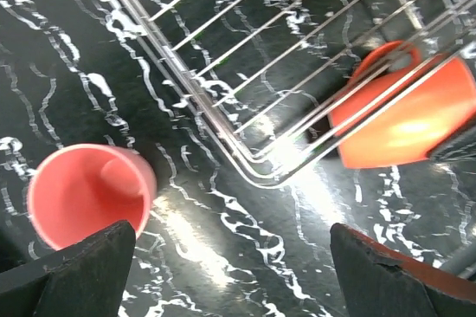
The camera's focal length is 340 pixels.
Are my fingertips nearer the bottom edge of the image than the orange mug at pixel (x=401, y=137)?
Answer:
yes
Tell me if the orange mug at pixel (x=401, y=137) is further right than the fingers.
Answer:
yes
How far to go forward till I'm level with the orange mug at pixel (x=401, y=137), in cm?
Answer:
12.0
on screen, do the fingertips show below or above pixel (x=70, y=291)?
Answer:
above
